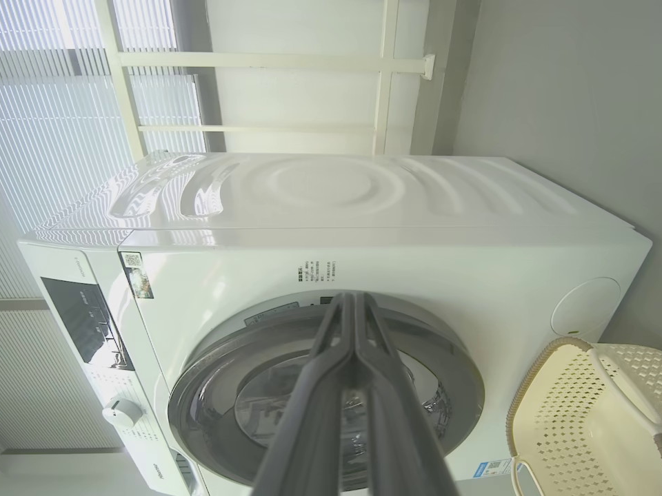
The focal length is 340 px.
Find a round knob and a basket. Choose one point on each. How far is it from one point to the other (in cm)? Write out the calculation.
Round knob: at (122, 412), depth: about 52.2 cm
Basket: at (622, 429), depth: about 52.3 cm
Gap in the image plane: about 79.8 cm
Depth gap = 52.3 - 52.2 = 0.1 cm
Distance = sqrt(gap in the image plane^2 + depth gap^2) = sqrt(79.8^2 + 0.1^2) = 79.8 cm
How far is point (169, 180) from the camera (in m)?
0.58
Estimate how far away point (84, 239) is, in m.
0.40
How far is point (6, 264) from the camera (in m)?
1.50
